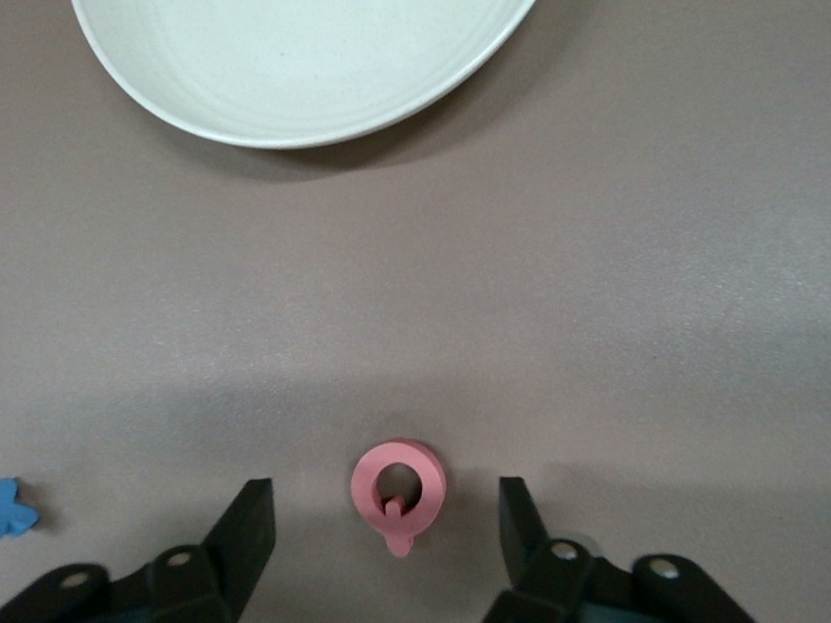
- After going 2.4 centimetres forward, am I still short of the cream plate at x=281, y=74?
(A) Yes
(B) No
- (A) Yes
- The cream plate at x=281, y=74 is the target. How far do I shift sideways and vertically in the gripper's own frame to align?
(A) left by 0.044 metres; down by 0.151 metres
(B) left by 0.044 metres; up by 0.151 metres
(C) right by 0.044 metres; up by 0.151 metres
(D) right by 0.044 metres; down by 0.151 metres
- (B) left by 0.044 metres; up by 0.151 metres
